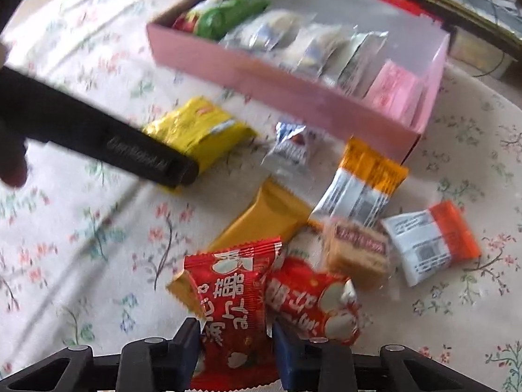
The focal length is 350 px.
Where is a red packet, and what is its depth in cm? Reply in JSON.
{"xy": [227, 280], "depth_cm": 13.3}
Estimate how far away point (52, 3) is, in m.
0.393
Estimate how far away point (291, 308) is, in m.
0.178
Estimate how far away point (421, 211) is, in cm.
22.1
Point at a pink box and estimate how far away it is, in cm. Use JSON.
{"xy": [417, 46], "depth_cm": 31.2}
